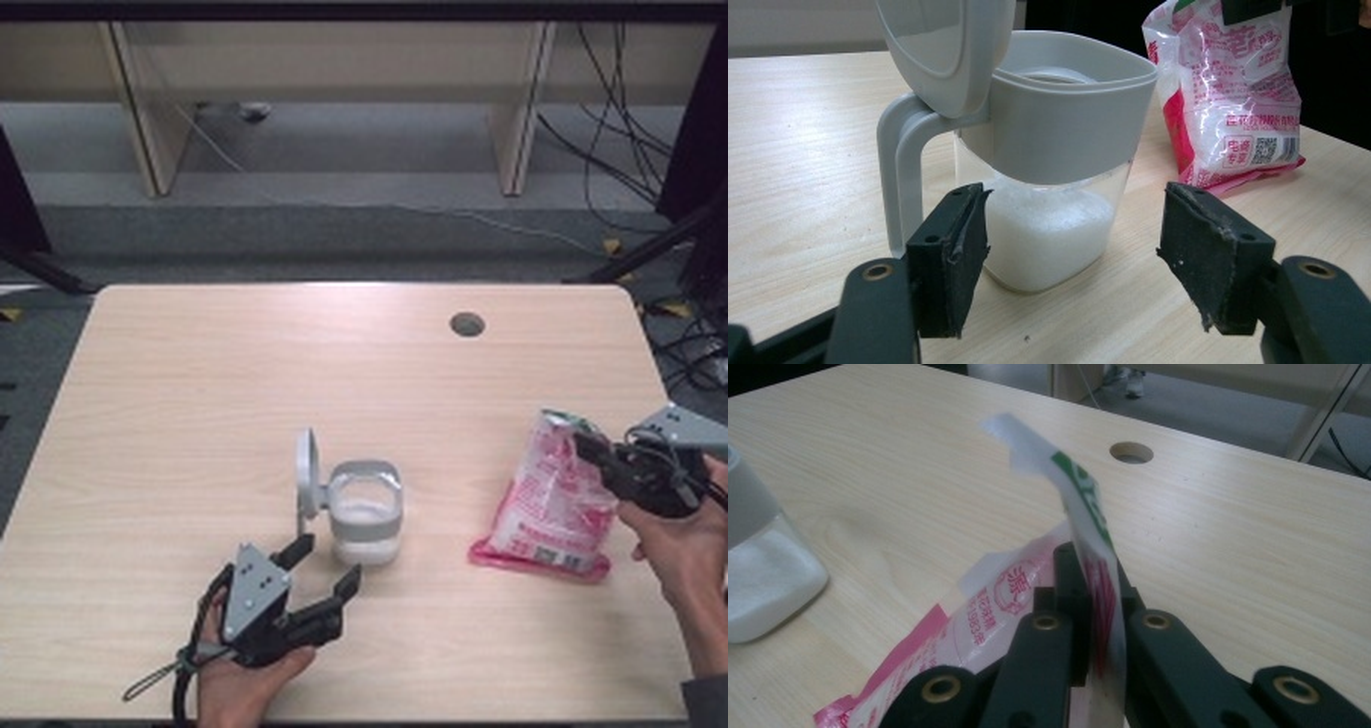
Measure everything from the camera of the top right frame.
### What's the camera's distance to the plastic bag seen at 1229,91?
approximately 263 mm

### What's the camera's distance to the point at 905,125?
approximately 113 mm

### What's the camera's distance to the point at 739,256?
approximately 160 mm

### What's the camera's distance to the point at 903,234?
approximately 108 mm

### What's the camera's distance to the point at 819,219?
approximately 187 mm

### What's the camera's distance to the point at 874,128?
approximately 280 mm

